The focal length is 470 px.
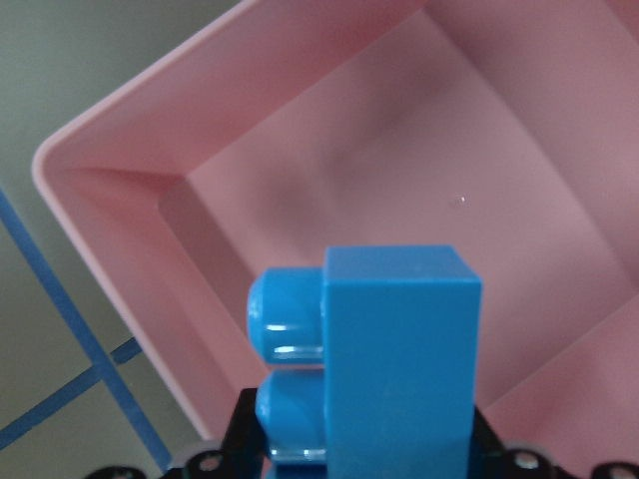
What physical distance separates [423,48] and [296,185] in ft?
0.360

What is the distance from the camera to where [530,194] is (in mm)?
274

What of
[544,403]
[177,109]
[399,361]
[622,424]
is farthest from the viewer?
[544,403]

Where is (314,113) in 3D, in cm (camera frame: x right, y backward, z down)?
(-0.8, -27.6, -7.4)

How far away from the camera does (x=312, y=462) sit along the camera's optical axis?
12.6cm

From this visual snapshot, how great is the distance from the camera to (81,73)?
281mm

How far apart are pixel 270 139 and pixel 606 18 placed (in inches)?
8.20

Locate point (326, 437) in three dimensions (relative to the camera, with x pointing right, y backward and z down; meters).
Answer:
(0.000, -0.120, 0.051)

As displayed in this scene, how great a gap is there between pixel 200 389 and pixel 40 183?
3.78 inches

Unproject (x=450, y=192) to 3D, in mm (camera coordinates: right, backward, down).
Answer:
(72, -275, -27)

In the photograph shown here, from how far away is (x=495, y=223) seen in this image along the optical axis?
27.4 cm

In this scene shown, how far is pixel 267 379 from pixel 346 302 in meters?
0.042

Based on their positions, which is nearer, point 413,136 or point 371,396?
point 371,396

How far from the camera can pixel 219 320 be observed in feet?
0.829

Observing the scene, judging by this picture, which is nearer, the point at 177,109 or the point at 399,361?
the point at 399,361

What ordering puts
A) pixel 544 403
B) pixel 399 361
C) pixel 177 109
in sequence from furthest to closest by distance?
pixel 544 403 > pixel 177 109 > pixel 399 361

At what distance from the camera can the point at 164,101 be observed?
0.641 feet

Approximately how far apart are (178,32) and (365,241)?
0.169m

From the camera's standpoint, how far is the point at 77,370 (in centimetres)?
28.4

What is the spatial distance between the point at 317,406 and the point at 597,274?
220 millimetres

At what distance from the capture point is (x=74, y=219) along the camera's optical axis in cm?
17.0

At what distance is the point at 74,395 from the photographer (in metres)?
0.285

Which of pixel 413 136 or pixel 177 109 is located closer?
pixel 177 109
